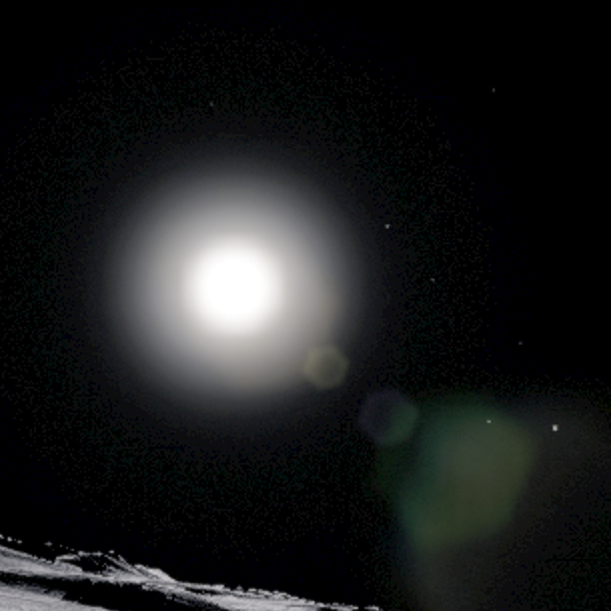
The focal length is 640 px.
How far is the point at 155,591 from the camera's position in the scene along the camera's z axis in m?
59.6

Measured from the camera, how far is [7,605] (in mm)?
36019

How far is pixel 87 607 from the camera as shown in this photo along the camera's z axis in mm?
47922

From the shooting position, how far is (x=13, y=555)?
7516cm

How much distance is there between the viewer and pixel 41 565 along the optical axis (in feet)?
237

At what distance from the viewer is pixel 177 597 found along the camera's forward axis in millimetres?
62302
